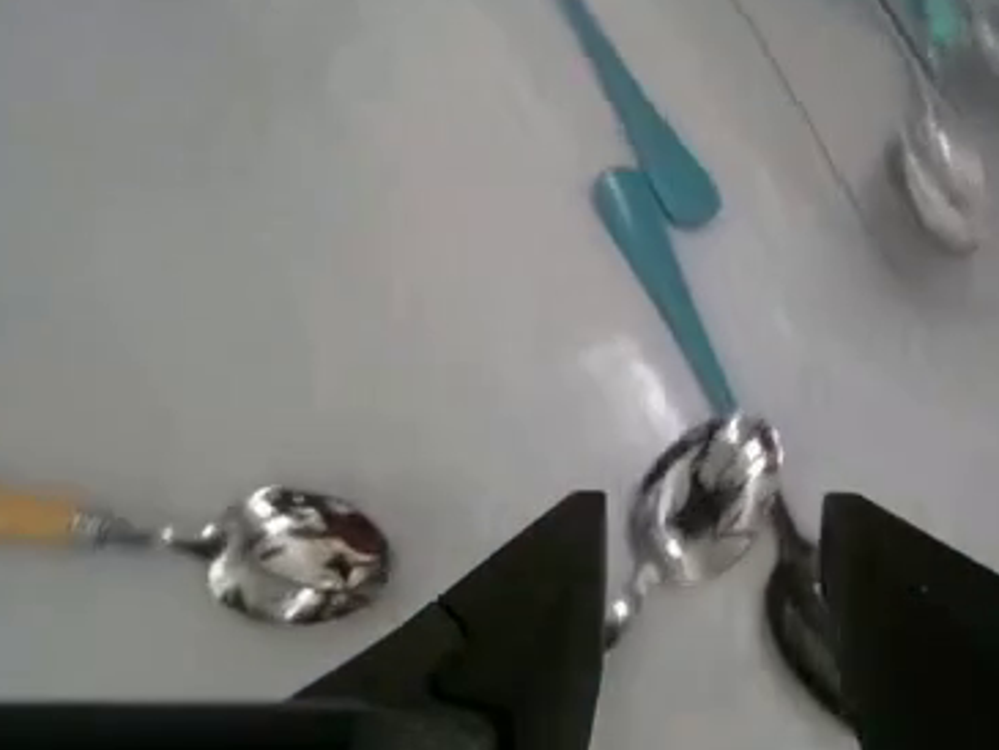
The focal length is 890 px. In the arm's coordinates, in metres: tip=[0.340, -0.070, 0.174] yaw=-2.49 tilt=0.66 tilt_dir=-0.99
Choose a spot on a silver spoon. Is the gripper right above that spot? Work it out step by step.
Silver spoon: pixel (296, 551)
Going straight down, the gripper lands at: (634, 604)
Gap right in the image: about -0.102 m
Gap up in the image: about 0.015 m
Image right, in the arm's axes = (cos(yaw), sin(yaw)) = (cos(-2.49), sin(-2.49)) = (-0.795, -0.606)
Image up, in the arm's axes = (-sin(yaw), cos(yaw)) = (0.606, -0.795)
Move = gap right * image right + gap up * image up = -0.102 * (-0.795, -0.606) + 0.015 * (0.606, -0.795) = (0.090, 0.050) m
New position = tip + move = (0.340, -0.070) + (0.090, 0.050) = (0.430, -0.020) m
Distance to move = sqrt(0.090^2 + 0.050^2) = 0.103 m
Lined up (within 0.02 m)? 0.103 >= 0.02, so no
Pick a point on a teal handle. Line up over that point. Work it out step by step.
Teal handle: pixel (625, 195)
Going straight down, the gripper lands at: (634, 604)
Gap right in the image: about -0.003 m
Gap up in the image: about 0.139 m
Image right, in the arm's axes = (cos(yaw), sin(yaw)) = (cos(-2.49), sin(-2.49)) = (-0.795, -0.606)
Image up, in the arm's axes = (-sin(yaw), cos(yaw)) = (0.606, -0.795)
Move = gap right * image right + gap up * image up = -0.003 * (-0.795, -0.606) + 0.139 * (0.606, -0.795) = (0.087, -0.109) m
New position = tip + move = (0.340, -0.070) + (0.087, -0.109) = (0.427, -0.179) m
Distance to move = sqrt(0.087^2 + (-0.109)^2) = 0.139 m
Already lined up (within 0.02 m)? 0.139 >= 0.02, so no
